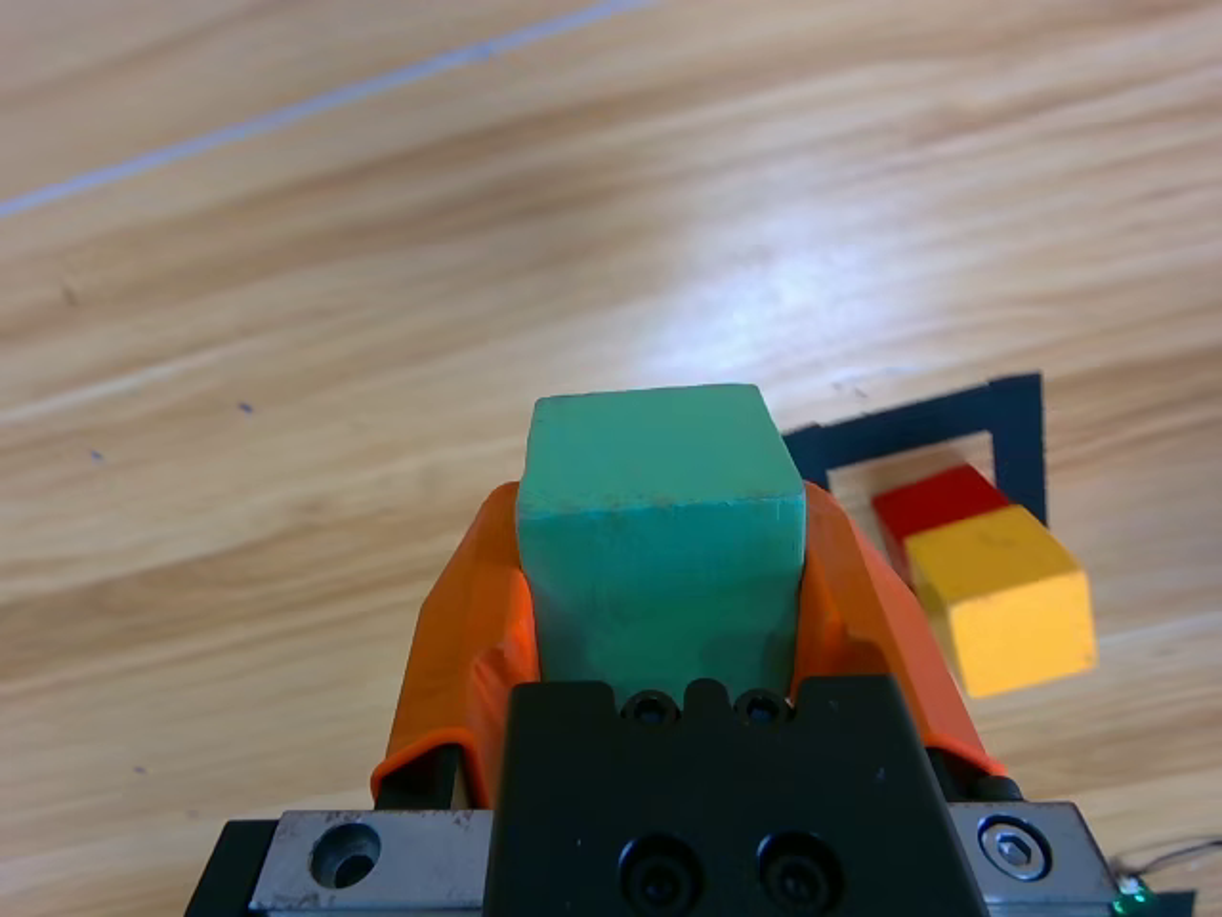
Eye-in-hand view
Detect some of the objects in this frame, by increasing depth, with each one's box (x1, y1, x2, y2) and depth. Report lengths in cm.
- yellow cube: [905, 506, 1098, 697]; 22.1 cm
- red cube: [873, 464, 1010, 583]; 27.5 cm

